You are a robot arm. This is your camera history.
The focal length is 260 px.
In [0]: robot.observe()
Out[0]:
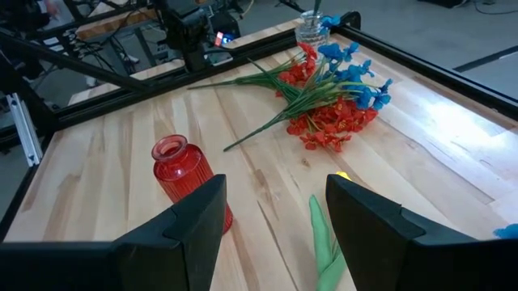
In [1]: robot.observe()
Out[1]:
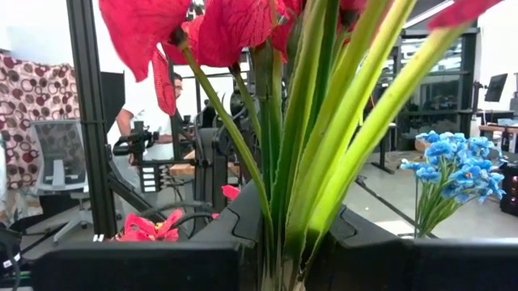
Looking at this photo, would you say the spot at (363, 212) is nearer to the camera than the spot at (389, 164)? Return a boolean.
true
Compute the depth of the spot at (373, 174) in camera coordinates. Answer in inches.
165.5 in
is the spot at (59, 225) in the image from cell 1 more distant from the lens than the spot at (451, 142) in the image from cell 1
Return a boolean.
true
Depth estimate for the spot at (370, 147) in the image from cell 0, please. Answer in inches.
14.4 in
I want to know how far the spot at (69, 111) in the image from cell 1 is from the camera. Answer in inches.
124.2 in
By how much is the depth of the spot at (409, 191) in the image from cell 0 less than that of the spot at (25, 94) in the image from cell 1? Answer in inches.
93.9 in
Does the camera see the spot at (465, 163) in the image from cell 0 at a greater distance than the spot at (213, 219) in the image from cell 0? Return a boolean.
true
